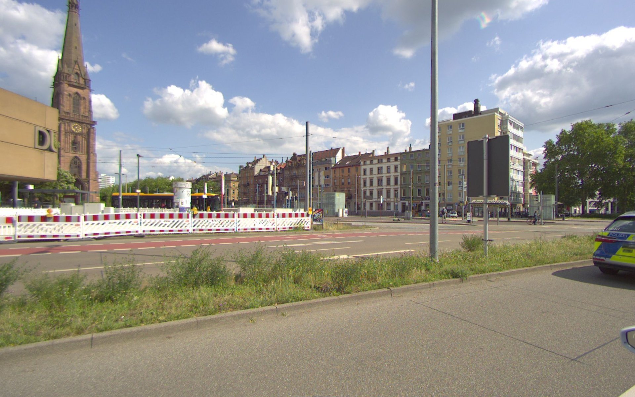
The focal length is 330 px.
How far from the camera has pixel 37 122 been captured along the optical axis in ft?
67.8

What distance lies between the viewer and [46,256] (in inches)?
346

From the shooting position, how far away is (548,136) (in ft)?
248

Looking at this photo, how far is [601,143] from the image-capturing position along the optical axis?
203ft

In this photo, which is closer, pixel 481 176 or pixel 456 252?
pixel 481 176

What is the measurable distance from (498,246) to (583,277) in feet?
13.4

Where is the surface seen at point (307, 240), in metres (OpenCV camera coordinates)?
(-0.50, 1.55, 13.16)

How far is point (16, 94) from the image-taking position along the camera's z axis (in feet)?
62.8

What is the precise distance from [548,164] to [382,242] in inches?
2999

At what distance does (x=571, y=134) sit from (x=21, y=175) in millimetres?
88452

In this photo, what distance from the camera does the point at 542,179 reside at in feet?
234

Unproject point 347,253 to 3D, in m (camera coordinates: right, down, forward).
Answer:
(0.87, 1.59, 10.20)

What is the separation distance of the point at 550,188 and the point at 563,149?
1340 cm

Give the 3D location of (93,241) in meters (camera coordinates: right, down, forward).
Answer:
(-8.57, 1.45, 12.29)

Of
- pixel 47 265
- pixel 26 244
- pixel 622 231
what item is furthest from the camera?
pixel 26 244

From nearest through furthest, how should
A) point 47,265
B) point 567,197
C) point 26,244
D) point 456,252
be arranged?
point 47,265
point 456,252
point 26,244
point 567,197

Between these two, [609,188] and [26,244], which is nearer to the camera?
[26,244]

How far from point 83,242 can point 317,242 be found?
856cm

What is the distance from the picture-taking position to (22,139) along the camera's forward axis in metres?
19.7

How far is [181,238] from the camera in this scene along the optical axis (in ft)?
43.7

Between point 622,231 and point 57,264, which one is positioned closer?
point 622,231

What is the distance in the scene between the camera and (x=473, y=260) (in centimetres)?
758

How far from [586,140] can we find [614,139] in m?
4.15
